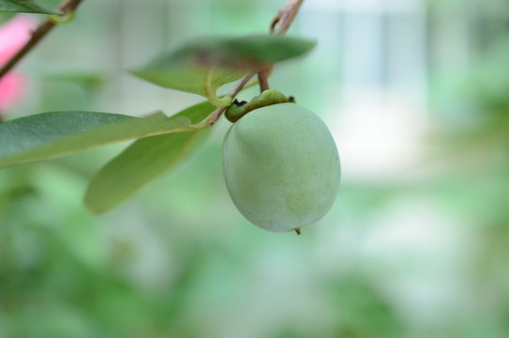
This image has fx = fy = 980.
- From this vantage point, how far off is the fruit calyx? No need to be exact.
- Close to 0.33 m.
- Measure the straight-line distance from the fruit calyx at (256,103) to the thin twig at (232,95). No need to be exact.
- I get 0.01 m.
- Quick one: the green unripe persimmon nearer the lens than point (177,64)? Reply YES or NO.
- NO
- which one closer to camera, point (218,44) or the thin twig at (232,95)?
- Looks like point (218,44).
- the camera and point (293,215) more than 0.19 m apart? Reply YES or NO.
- YES
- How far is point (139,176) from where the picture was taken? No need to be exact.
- 0.34 m, roughly.
